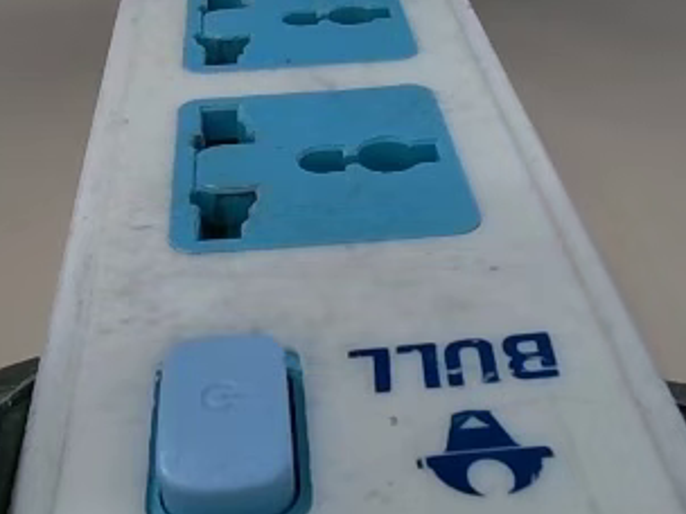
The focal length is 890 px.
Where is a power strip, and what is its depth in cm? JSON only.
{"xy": [341, 240], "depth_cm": 8.6}
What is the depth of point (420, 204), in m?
0.09
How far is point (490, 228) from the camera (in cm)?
8.7
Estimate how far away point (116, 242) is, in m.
0.09
